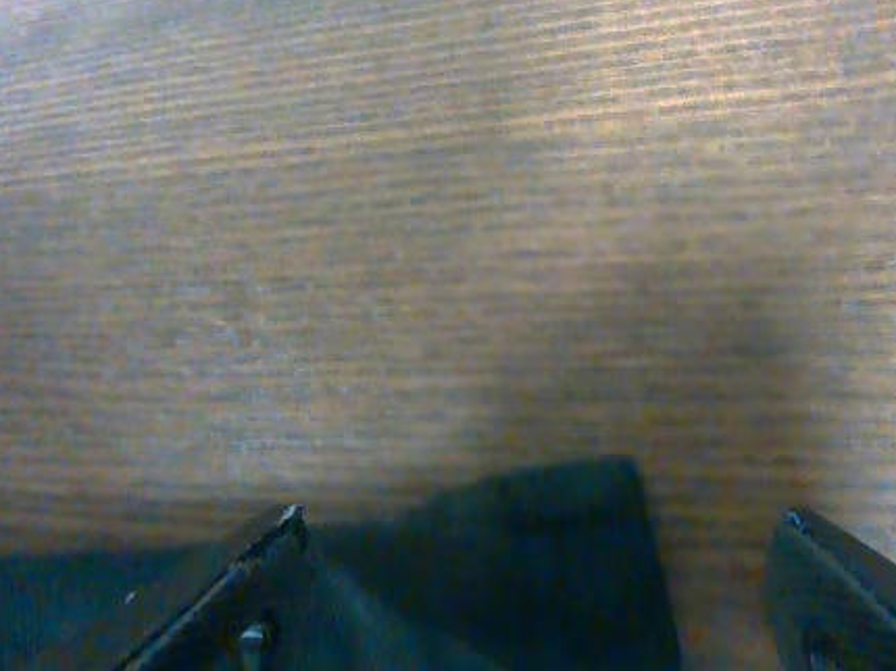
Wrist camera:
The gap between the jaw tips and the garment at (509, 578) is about 2.0 cm.
